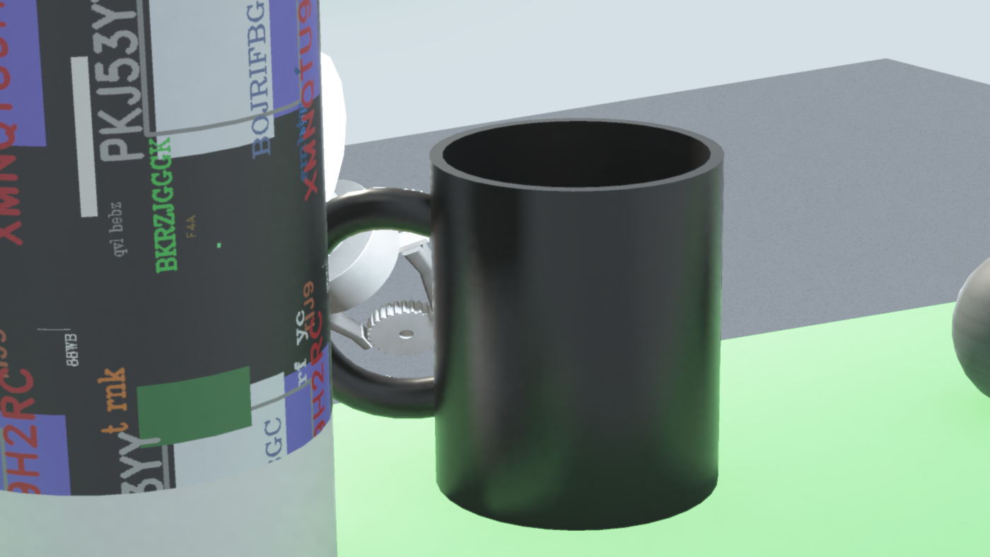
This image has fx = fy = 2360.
Q1. Of the two, the gear located at (402, 328) and the surface at (810, 484), which one is farther back?
A1. gear located at (402, 328)

Q2. Which has the larger distance to the camera, the surface at (897, 508) or the surface at (15, 381)?
A2. surface at (897, 508)

Q3. distance camera the mug located at (562, 319)
I need it in centimetres. Leave out the unit.
A3. 51.3

Q4. how far is it the mug located at (562, 319) to the gear located at (402, 328)
I need it in centimetres. Leave out the unit.
A4. 113.1

